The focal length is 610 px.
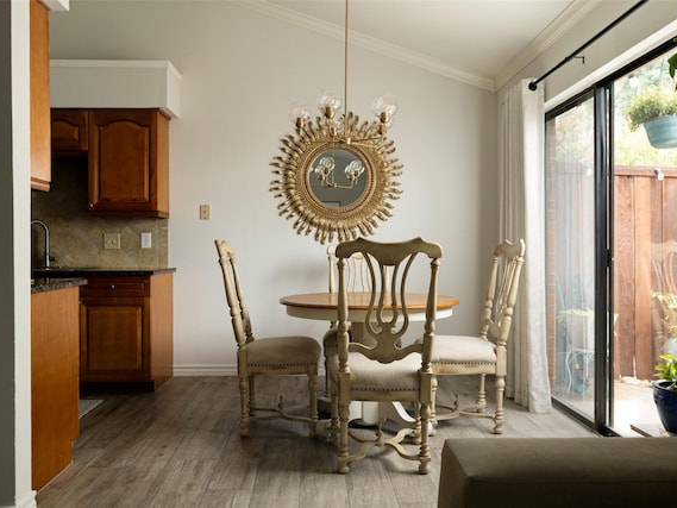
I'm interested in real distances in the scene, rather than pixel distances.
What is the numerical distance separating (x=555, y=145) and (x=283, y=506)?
2.90 meters

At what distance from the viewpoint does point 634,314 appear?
3121 millimetres

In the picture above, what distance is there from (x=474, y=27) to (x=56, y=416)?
3412 mm

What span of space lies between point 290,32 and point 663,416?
3.97m

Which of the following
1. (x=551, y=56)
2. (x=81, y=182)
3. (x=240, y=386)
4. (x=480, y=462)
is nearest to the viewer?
(x=480, y=462)

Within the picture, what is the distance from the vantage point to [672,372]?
1.91m

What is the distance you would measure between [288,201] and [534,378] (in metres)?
2.23

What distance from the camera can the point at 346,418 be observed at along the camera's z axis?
2.67 m

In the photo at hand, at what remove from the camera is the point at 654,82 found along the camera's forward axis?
294cm

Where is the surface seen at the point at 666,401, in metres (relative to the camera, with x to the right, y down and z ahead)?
(0.96, 0.43, 1.81)

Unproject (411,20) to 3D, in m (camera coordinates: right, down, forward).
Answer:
(0.51, -1.63, 4.28)

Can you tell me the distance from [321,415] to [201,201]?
2060mm

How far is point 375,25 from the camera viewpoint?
15.0 feet

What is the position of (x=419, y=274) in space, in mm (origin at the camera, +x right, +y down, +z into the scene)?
(646, 162, 4897)

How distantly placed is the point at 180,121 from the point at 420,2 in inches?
80.8

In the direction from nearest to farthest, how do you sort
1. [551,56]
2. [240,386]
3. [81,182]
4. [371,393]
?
[371,393], [240,386], [551,56], [81,182]

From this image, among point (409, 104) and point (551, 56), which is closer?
point (551, 56)

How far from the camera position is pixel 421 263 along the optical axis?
16.1 feet

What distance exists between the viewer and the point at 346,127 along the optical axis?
354 cm

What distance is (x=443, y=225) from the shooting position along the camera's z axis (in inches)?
193

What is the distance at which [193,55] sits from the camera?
15.8 feet

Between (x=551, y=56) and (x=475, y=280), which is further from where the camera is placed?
(x=475, y=280)

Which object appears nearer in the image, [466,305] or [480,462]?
[480,462]
